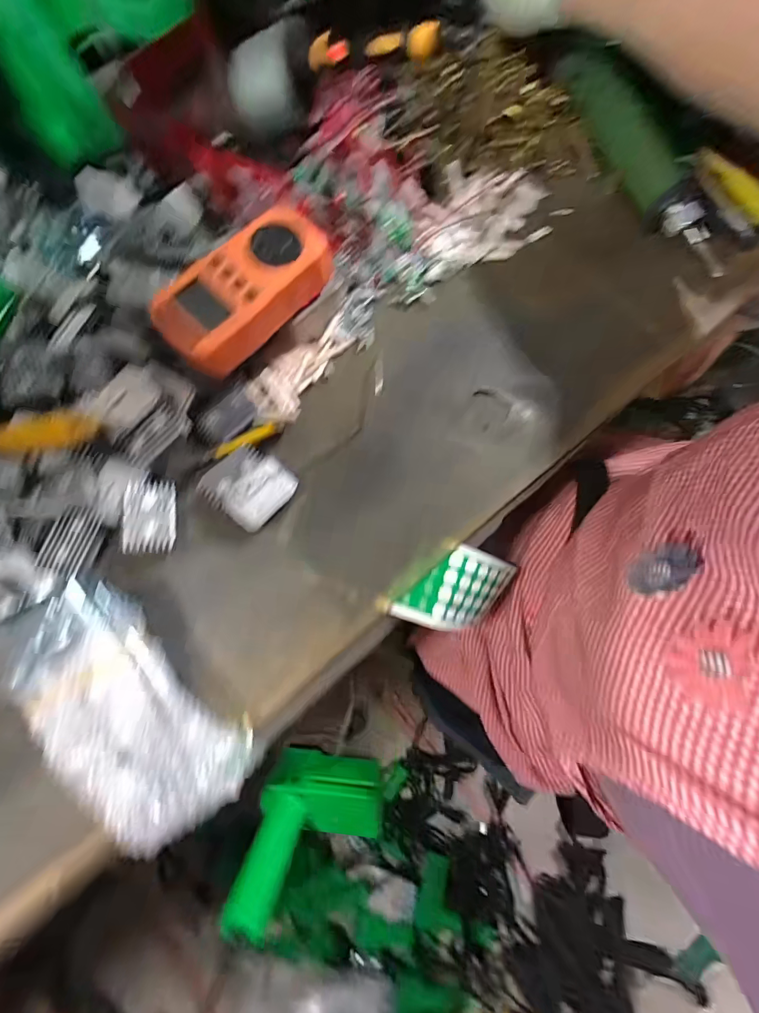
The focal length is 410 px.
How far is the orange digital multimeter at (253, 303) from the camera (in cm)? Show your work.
Endpoints: (174, 350), (319, 227)
Real size ≈ 14.2 cm
Size in pixels = √((319 - 174)² + (350 - 227)²) = 190 px
Depth = focal length × real size / size in pixels = 410 × 14.2 / 190 = 30.6 cm
